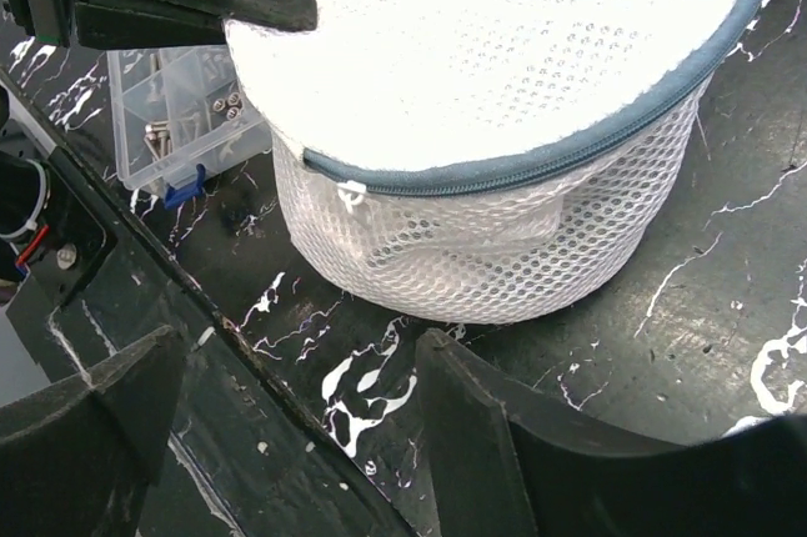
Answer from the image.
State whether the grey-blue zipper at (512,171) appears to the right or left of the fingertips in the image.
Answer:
Right
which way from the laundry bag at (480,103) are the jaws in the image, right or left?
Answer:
Left
